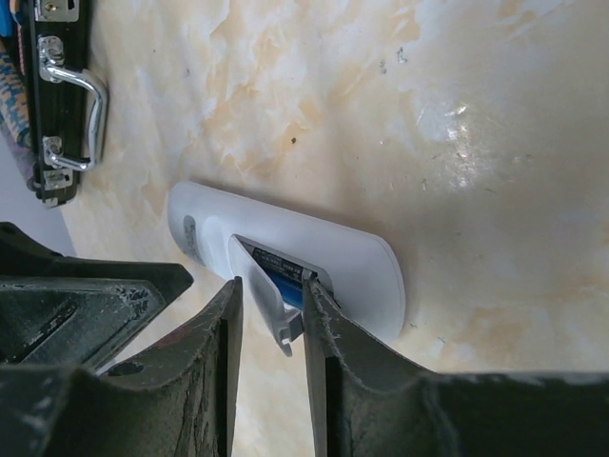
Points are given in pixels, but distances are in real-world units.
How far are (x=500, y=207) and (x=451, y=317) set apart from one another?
1.64 inches

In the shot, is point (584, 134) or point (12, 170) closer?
point (584, 134)

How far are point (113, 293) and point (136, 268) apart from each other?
0.043 metres

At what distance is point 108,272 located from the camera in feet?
0.664

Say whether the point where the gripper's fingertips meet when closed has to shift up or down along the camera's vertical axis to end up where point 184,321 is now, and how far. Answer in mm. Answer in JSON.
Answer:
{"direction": "down", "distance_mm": 51}

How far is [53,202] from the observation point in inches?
15.86

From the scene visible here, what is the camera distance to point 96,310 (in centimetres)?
16.3

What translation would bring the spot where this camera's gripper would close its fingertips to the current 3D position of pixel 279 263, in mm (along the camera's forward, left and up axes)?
(15, -1, 8)

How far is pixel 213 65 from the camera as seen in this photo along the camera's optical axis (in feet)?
0.610

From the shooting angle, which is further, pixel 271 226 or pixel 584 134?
pixel 271 226

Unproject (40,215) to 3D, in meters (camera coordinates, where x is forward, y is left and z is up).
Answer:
(0.548, 0.365, 0.018)

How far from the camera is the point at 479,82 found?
0.107 meters

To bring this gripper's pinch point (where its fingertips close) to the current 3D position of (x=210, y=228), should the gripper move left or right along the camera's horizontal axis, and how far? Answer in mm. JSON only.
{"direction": "left", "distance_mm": 35}

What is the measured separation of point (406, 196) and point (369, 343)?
0.058 m

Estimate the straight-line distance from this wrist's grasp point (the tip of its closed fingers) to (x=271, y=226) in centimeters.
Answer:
3.4

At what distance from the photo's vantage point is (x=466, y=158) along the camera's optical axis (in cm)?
11.5

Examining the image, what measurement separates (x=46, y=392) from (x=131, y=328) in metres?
0.143

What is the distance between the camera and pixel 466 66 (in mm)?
108

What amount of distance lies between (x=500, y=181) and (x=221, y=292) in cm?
8.5

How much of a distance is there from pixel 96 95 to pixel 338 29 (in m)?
0.217

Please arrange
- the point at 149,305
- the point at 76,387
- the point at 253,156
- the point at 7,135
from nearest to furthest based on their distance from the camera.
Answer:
the point at 76,387 < the point at 149,305 < the point at 253,156 < the point at 7,135

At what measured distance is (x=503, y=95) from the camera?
10.4 centimetres

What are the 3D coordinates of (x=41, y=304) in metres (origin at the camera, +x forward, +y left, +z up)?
(0.162, 0.108, -0.031)

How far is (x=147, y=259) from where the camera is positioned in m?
0.334

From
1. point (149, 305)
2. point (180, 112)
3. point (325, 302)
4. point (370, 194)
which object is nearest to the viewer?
point (325, 302)

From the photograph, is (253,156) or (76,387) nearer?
(76,387)

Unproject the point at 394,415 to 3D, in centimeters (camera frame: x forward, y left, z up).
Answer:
(4.5, -1.0, -2.0)
